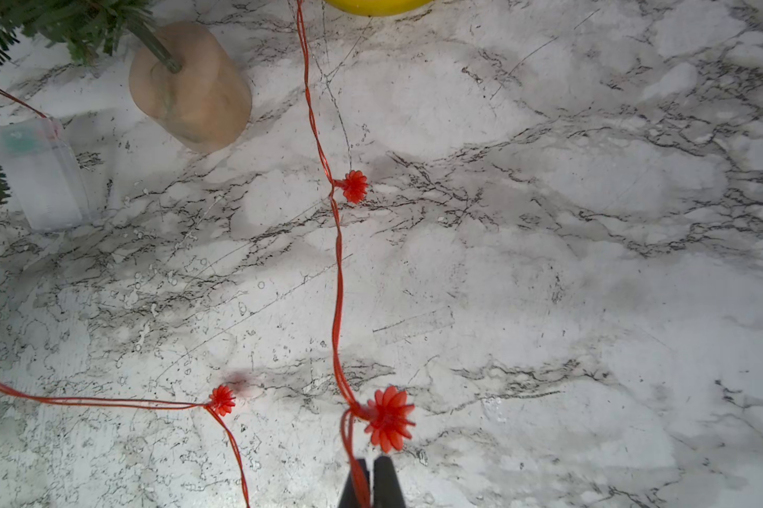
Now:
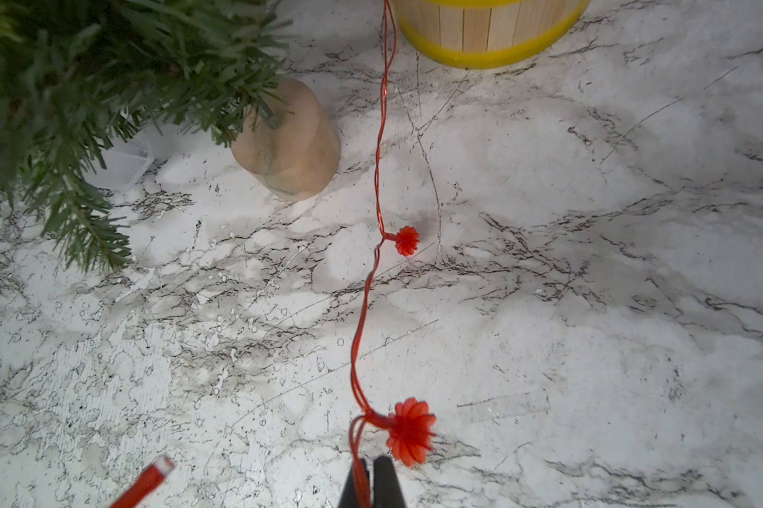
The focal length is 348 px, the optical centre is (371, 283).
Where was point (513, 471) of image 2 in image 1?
[424, 383]
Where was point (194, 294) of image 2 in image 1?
[110, 254]
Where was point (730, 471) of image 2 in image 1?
[601, 356]
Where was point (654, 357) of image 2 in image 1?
[539, 267]
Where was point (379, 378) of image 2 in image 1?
[300, 314]
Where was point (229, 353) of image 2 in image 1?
[149, 309]
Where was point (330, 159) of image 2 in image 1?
[239, 107]
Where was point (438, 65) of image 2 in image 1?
[343, 13]
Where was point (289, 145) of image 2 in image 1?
[190, 87]
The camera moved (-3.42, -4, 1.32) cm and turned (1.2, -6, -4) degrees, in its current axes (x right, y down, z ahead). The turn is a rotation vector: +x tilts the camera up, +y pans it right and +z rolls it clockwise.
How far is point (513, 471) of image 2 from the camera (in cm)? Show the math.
Same point in image 1: (424, 383)
Lens distortion: small, but non-square pixels can throw off triangulation
Depth ≈ 22.5 cm
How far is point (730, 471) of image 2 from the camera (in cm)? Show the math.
Same point in image 1: (601, 356)
Lens distortion: small, but non-square pixels can throw off triangulation
Depth ≈ 20.2 cm
